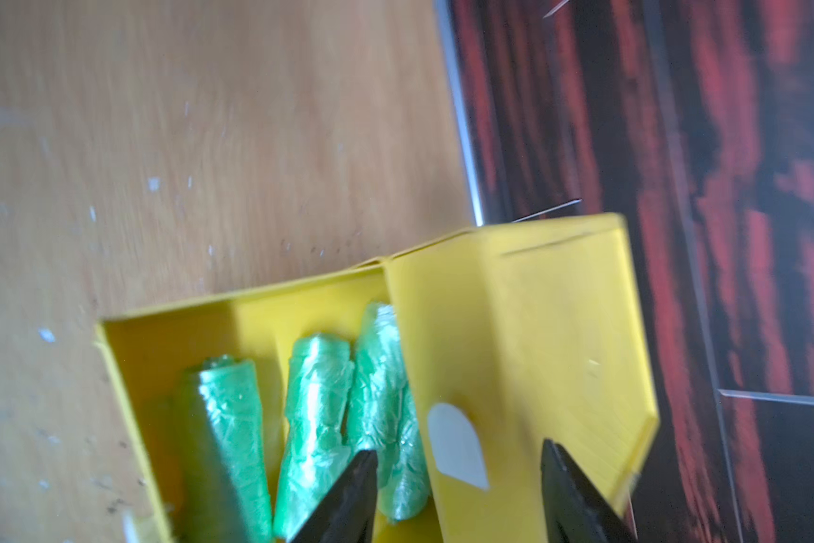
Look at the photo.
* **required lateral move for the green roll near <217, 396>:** left
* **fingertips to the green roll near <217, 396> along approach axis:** 5.4 centimeters
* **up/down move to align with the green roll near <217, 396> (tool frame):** 2.9 centimeters down
